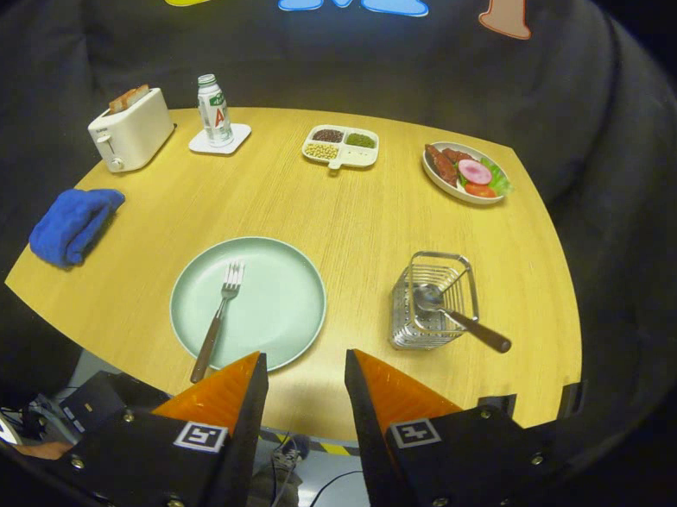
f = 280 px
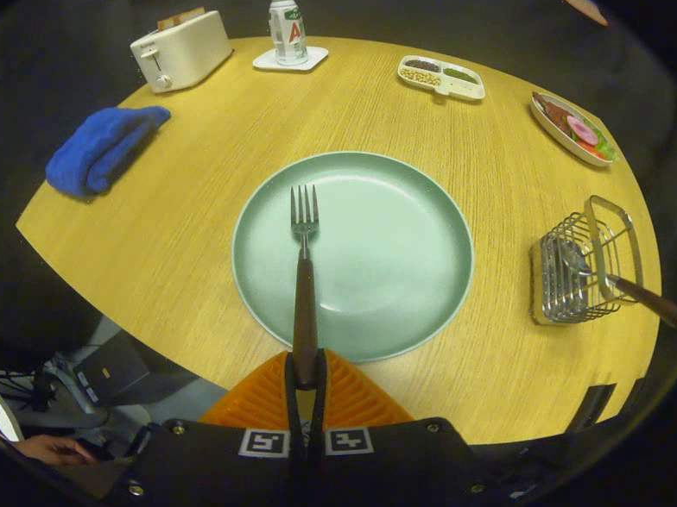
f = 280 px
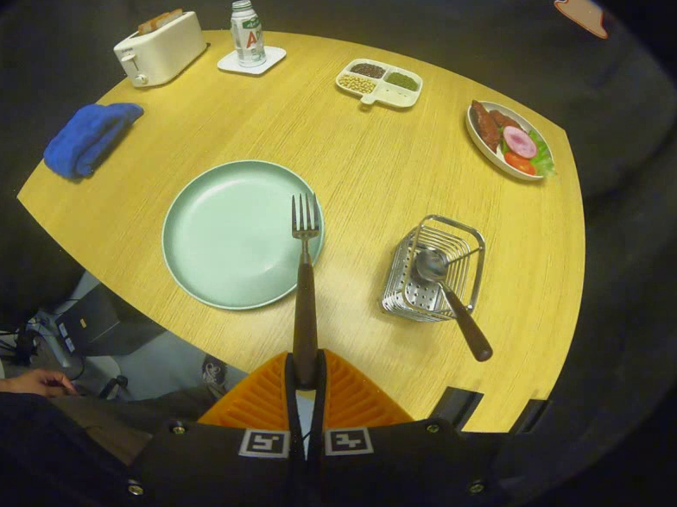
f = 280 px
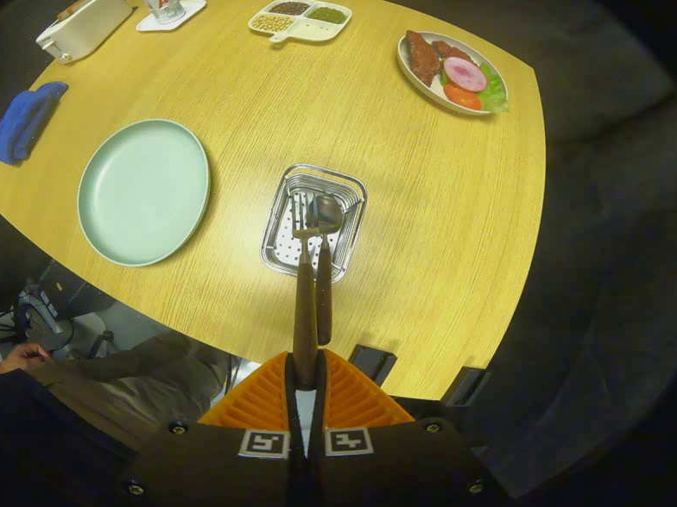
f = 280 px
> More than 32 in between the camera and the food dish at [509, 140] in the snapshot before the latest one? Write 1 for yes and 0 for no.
0
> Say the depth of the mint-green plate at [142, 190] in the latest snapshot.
11.3 in
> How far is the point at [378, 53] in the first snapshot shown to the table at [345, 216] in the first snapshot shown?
19.9 in
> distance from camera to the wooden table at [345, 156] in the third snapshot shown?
15.3 in
